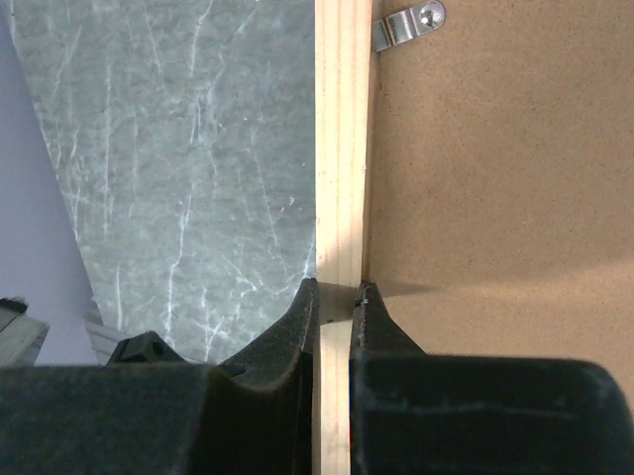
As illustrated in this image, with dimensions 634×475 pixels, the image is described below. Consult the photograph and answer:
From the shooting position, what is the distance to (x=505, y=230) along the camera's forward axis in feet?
0.49

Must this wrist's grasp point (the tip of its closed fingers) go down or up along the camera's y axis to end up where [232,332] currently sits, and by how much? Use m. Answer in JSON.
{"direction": "down", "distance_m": 0.080}

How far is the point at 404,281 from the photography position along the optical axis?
16.9 cm

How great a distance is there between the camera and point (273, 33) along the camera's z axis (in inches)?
11.76

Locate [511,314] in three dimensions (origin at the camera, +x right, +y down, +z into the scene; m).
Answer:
(0.076, 0.030, 0.160)

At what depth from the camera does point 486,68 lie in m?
0.13

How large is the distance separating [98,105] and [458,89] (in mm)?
385

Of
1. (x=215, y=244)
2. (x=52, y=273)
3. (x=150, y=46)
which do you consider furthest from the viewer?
(x=52, y=273)

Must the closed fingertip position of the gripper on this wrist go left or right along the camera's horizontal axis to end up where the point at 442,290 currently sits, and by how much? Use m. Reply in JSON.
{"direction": "right", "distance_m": 0.039}

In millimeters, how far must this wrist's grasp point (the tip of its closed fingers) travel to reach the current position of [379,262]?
27

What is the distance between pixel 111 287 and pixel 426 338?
46.1 centimetres

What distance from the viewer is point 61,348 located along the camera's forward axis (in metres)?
0.57

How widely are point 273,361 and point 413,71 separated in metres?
0.11

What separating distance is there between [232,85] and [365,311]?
10.73 inches

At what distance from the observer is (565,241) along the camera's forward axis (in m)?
0.14

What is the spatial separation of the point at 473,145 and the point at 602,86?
0.139ft

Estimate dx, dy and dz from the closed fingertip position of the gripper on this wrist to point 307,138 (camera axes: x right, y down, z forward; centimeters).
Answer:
(-1.7, -9.1, 16.8)

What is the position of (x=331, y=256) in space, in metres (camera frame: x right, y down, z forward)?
(0.005, 0.006, 0.133)

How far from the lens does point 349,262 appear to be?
13.3cm

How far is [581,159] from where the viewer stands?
13.1 cm

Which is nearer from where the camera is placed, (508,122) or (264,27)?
(508,122)

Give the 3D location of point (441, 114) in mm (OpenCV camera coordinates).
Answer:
(42, -42, 142)

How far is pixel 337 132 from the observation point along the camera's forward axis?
0.12 metres

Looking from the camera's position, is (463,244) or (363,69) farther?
(463,244)

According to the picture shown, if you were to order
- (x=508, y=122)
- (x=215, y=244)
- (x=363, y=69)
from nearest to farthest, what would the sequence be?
(x=363, y=69) < (x=508, y=122) < (x=215, y=244)

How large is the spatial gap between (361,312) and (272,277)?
0.29 metres

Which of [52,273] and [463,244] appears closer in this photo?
[463,244]
